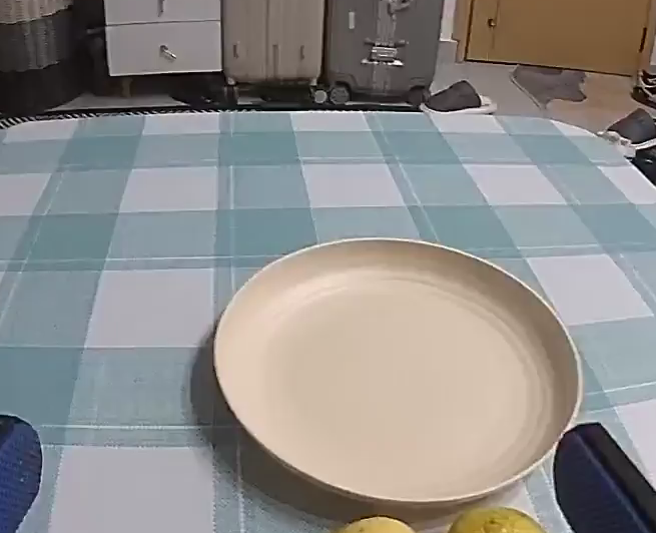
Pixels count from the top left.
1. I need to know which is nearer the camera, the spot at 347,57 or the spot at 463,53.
spot at 347,57
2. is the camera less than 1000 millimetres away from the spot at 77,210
Yes.
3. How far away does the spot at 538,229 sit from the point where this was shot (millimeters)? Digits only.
481
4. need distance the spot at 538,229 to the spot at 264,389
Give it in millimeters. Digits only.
275
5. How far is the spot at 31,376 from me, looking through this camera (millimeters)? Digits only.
322
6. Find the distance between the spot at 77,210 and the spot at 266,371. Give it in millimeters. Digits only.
235
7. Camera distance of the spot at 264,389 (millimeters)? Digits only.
322
